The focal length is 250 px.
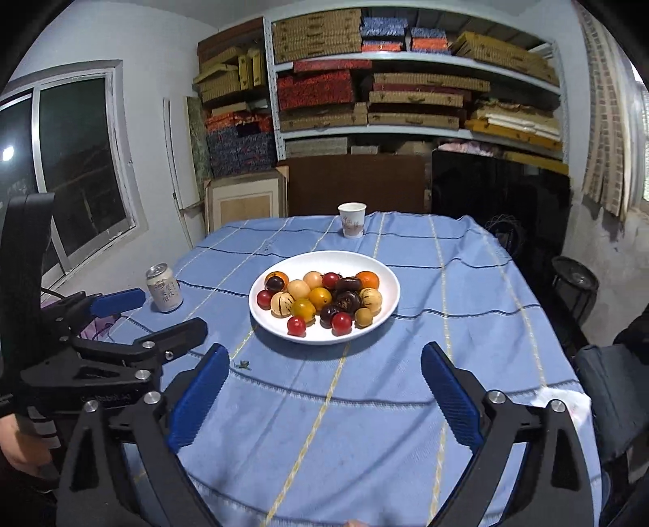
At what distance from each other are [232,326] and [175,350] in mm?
304

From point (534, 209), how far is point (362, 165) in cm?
111.3

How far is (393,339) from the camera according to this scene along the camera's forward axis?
14.06 inches

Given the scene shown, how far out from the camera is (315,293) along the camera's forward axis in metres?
0.401

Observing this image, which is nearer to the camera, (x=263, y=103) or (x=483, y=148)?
(x=483, y=148)

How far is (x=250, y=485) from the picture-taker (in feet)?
0.604

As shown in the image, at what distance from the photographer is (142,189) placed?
1.155 metres

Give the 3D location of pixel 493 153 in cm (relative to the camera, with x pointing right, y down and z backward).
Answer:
(103.2, -76.1, -114.9)

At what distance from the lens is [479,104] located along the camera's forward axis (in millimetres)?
1070

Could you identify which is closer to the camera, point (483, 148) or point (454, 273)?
point (454, 273)

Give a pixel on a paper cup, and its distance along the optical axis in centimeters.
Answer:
(352, 220), 64.1 centimeters

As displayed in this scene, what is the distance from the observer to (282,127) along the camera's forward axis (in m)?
1.340

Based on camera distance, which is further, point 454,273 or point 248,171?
point 248,171

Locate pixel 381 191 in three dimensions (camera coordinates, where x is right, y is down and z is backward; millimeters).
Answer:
(326, -501, -1384)

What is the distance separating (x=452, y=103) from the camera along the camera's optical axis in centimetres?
99.8

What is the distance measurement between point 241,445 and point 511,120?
1.755m

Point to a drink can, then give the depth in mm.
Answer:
[164, 289], 429 mm

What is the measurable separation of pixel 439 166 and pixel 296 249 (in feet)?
3.350

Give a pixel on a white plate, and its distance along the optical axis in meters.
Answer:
(325, 260), 0.528 meters

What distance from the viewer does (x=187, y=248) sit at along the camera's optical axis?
159.6 cm
